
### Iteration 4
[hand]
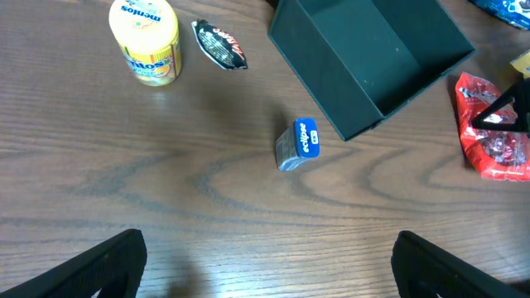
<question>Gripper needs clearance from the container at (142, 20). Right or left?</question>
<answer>right</answer>
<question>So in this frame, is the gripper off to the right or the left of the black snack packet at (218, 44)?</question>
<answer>right</answer>
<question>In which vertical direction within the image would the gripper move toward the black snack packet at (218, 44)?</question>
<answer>up</answer>

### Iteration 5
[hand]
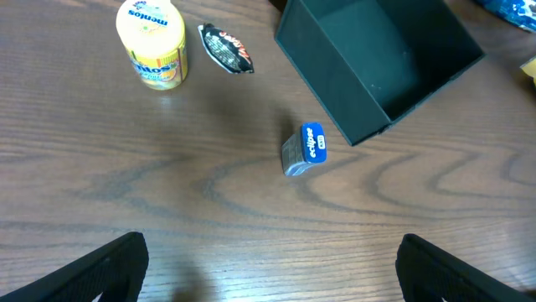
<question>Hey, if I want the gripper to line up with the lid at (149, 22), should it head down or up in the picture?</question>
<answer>up</answer>

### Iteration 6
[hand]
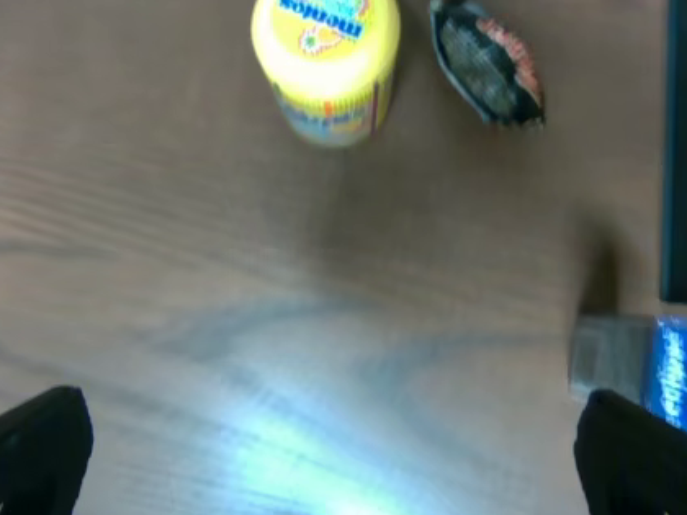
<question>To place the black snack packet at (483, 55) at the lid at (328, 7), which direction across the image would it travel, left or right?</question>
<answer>left</answer>
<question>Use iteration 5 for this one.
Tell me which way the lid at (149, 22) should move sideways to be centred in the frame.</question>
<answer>right</answer>
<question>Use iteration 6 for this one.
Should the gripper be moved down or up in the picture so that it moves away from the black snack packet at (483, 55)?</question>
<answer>down</answer>
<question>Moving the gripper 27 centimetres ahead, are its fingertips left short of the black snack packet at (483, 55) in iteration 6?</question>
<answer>nope</answer>
